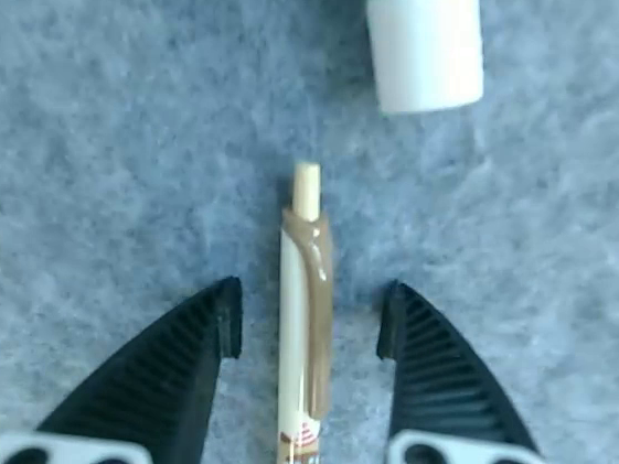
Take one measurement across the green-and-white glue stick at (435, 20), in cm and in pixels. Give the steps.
Physical size ~ 2.0 cm
Edge pixels: (367, 25), (480, 17)
Size in the image = sqrt((480 - 367)**2 + (25 - 17)**2) = 113 px
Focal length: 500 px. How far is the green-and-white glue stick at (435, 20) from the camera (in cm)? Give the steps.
Depth = focal length * physical size / size in the image = 500 * 2.0 / 113 = 8.8 cm
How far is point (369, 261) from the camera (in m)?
0.12
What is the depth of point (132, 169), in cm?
11.4
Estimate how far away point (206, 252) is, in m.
0.12
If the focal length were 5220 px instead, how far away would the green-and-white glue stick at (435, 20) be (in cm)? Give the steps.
Depth = focal length * physical size / size in the image = 5220 * 2.0 / 113 = 92.4 cm
